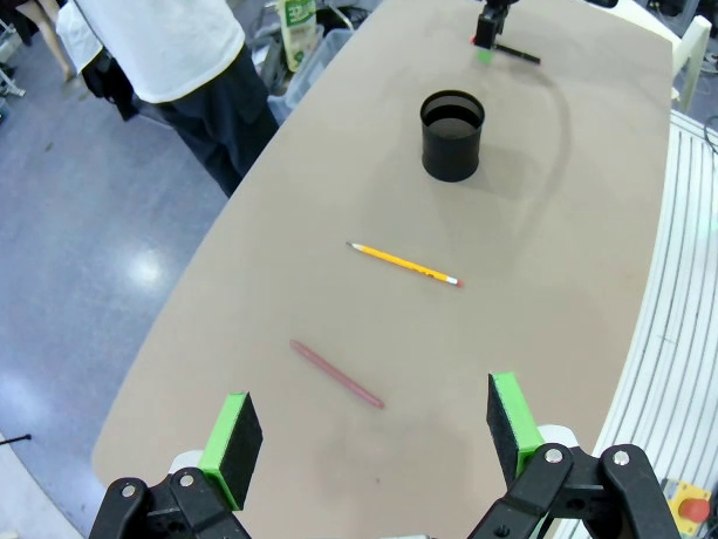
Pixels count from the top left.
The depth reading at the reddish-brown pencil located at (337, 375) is fifty-one centimetres.
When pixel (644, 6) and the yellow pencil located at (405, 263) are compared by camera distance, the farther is pixel (644, 6).
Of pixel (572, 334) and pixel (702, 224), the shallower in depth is pixel (572, 334).
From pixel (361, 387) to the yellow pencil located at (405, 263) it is seventeen centimetres.
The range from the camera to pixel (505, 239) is fifty-four centimetres.
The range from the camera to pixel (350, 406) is forty-nine centimetres.
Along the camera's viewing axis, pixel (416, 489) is forty-four centimetres out.
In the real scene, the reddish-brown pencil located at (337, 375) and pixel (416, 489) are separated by seventeen centimetres, point to point.
